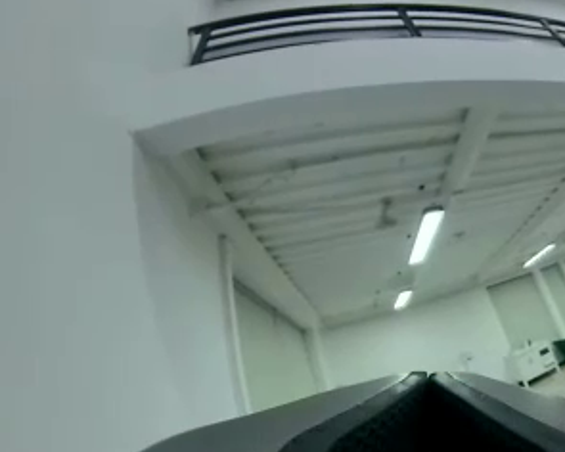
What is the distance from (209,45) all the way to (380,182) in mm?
1673

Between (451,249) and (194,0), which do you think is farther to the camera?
(451,249)

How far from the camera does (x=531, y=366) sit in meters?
3.831

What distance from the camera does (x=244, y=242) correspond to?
2.705 metres

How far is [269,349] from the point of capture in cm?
326.7

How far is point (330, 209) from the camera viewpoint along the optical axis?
2.609 meters

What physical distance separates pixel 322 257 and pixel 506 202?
229.7 centimetres

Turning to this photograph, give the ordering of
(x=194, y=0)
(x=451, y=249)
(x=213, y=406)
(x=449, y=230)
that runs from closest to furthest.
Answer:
(x=213, y=406), (x=194, y=0), (x=449, y=230), (x=451, y=249)

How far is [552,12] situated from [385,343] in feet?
20.359

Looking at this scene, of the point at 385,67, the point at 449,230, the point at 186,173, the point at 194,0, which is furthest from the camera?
the point at 449,230

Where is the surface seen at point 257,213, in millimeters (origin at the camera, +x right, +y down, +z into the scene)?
(-208, -103, 2573)

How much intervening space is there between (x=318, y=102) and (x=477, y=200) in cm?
225.2

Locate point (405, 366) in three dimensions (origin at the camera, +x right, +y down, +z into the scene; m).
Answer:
(2.135, 2.761, 4.894)

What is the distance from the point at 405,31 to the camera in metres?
1.752

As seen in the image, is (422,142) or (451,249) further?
(451,249)

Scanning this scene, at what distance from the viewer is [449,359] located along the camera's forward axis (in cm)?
467.4

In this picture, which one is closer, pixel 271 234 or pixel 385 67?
pixel 385 67

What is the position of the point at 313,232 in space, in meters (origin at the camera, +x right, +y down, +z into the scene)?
(0.292, 0.065, 2.921)

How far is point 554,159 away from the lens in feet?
6.556

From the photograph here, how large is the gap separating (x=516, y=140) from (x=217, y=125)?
2.235 metres

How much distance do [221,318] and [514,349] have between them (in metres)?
5.676

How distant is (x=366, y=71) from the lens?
1307mm

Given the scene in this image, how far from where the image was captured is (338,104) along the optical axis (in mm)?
1356
